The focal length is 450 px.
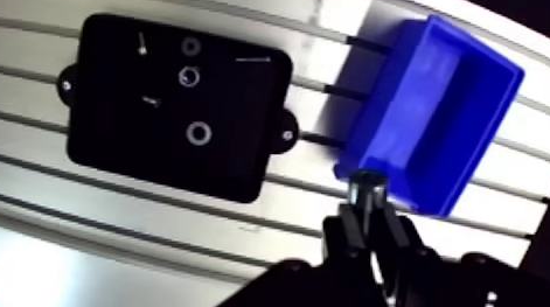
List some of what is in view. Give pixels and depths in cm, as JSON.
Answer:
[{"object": "small metal bolt", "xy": [366, 186], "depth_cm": 16.5}, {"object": "bin", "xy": [432, 116], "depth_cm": 42.6}, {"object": "black tray", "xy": [132, 139], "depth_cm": 42.5}]

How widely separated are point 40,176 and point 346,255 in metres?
0.42

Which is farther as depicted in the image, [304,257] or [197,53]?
[304,257]

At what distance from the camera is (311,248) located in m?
0.47

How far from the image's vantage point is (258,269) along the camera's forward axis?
1.580ft

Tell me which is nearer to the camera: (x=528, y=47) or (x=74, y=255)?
(x=528, y=47)

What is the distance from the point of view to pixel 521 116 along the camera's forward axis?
0.43m

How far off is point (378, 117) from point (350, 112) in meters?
0.06

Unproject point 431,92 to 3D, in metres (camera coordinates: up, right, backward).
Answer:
(0.061, 0.153, -0.419)

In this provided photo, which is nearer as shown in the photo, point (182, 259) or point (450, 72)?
point (450, 72)

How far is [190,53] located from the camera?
39.9 centimetres

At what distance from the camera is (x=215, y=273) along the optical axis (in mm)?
481

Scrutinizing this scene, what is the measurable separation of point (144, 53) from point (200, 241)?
0.669 ft

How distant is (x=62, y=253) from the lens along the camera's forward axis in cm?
46.0

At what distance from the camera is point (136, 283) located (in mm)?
471

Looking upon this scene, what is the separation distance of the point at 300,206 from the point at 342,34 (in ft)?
0.58

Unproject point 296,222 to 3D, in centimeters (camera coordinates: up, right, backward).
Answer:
(-7.1, 2.2, -46.2)

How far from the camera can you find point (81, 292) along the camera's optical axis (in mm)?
476
